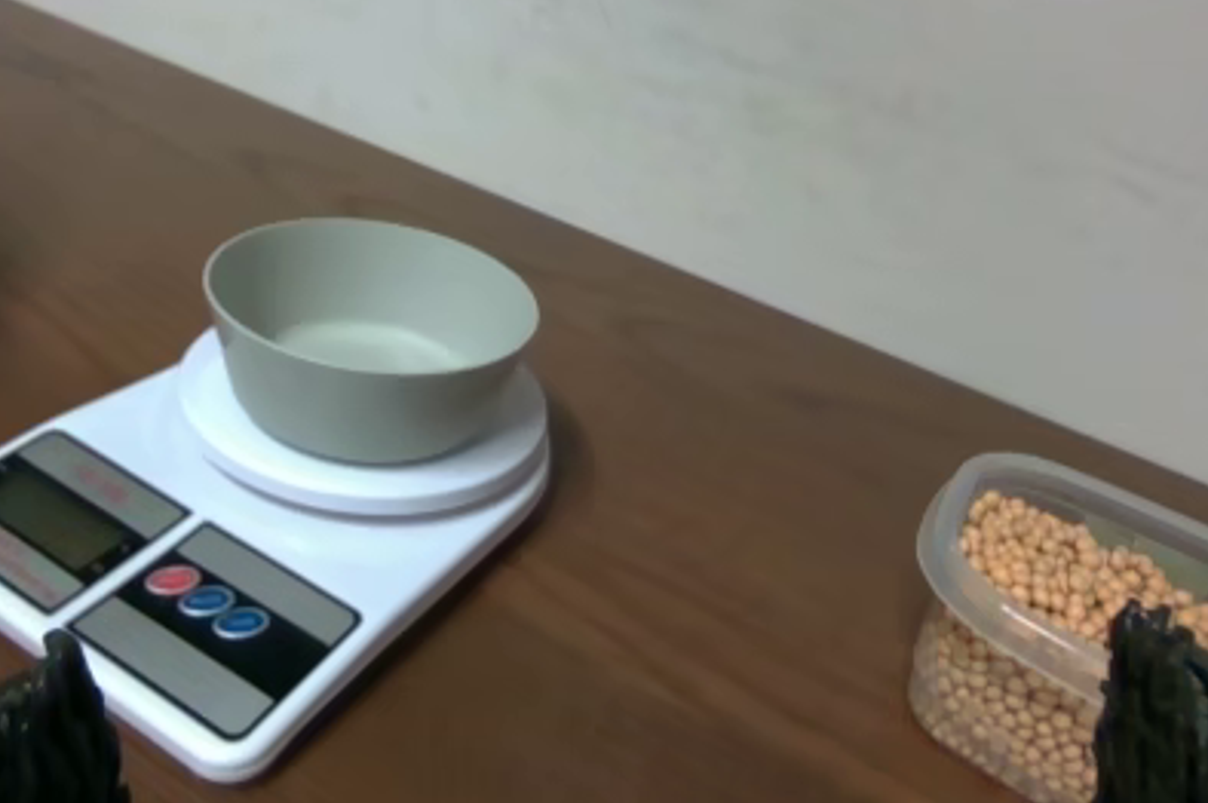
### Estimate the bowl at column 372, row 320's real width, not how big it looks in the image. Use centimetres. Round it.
11 centimetres

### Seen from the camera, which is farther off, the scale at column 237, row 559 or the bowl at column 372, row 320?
The bowl

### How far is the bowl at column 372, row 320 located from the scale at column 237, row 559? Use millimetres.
128 millimetres

